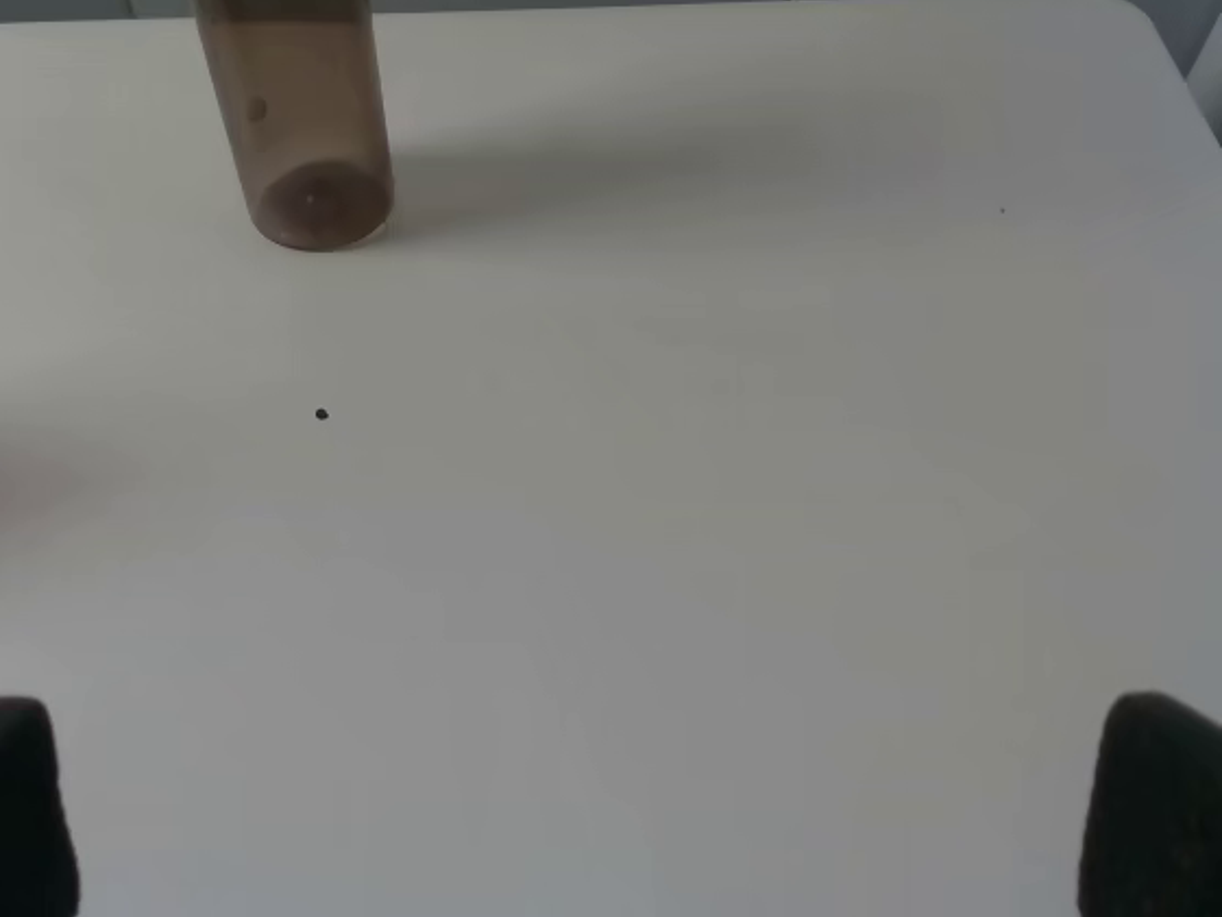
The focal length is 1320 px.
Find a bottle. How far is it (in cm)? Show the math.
Location: (290, 70)
Endpoints: (210, 67), (372, 46)
Size in the image = sqrt((372 - 210)**2 + (67 - 46)**2) = 163 px
Real size ~ 6.2 cm
Distance from the camera = focal length * real size / size in the image = 1320 * 6.2 / 163 = 50.2 cm
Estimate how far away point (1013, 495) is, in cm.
46.2
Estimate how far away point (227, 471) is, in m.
0.477
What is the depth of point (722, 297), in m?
0.536
